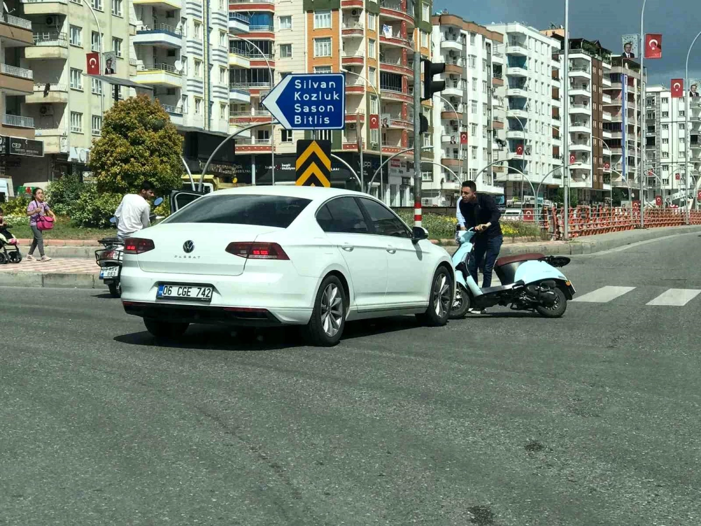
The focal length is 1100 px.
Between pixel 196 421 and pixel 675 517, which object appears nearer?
pixel 675 517

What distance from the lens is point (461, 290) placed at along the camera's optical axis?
13.6m

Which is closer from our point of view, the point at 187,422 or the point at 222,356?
the point at 187,422

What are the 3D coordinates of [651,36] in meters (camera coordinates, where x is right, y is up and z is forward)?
(14.61, 10.98, 53.53)

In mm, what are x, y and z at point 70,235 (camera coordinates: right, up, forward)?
(-7702, 747, 30344)

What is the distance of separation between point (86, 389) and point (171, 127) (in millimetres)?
47870

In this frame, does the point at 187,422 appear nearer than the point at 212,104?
Yes

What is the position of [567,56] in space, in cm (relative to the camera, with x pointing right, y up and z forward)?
(806, 767, 4097)

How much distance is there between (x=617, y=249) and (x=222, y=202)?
27.3 m

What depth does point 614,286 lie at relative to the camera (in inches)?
747

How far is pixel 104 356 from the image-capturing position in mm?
9188

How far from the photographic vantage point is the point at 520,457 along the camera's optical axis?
5715mm

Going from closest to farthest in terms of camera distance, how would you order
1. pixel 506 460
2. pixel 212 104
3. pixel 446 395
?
pixel 506 460 → pixel 446 395 → pixel 212 104

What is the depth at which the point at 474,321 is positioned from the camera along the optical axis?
43.4ft

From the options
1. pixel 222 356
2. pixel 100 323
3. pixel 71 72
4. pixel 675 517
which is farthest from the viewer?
pixel 71 72

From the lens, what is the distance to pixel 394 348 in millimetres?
10273

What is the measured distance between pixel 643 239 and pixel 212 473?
42790 millimetres

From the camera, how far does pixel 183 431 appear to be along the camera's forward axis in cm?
622

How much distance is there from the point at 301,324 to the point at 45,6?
55.7m

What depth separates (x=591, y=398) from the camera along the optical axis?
7.57 meters

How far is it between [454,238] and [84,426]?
26480 millimetres

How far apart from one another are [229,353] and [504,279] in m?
5.14

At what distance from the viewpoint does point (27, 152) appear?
2282 inches
